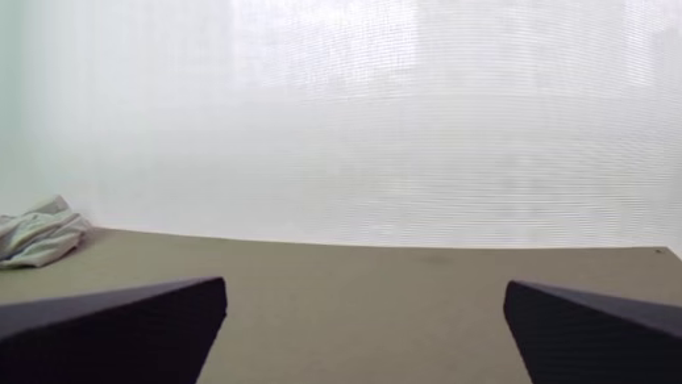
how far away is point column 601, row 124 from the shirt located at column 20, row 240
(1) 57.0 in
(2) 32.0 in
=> 2
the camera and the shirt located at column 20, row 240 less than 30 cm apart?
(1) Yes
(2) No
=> 2
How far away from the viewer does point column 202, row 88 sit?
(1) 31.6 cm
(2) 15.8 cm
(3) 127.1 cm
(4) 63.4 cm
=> 4
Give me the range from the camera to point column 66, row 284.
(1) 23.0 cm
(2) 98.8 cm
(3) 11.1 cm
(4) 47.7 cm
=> 4
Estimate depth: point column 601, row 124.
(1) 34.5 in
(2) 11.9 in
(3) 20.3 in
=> 3
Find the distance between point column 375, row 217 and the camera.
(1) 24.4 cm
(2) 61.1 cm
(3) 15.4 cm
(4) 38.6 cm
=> 2
